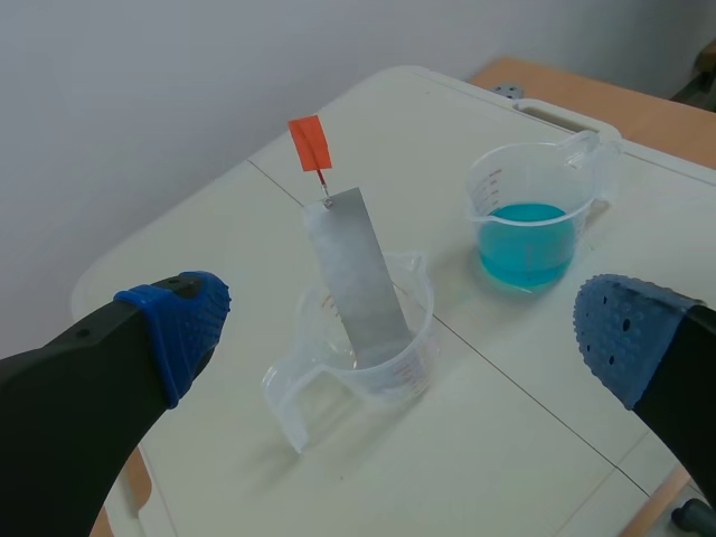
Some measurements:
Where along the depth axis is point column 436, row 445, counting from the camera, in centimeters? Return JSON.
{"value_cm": 30.8}

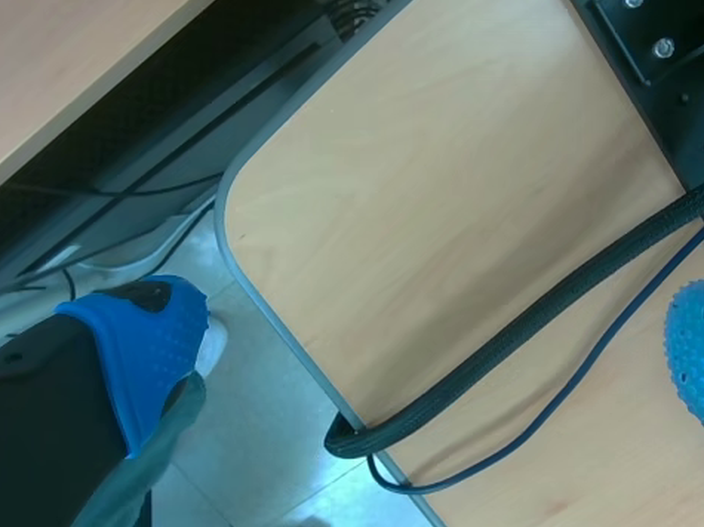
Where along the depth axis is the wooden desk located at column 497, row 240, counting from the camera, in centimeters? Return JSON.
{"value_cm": 33.4}

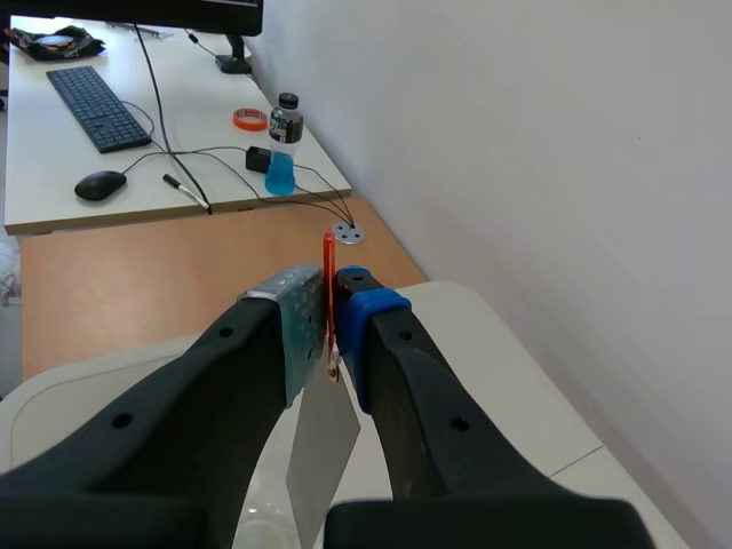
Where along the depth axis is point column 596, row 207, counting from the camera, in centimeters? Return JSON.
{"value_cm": 59.9}

